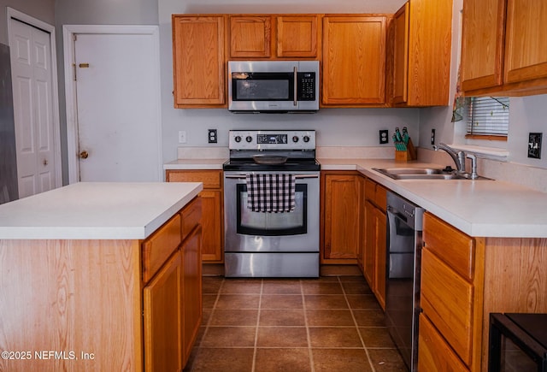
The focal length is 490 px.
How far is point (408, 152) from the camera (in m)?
4.27
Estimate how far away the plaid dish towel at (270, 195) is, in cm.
375.0
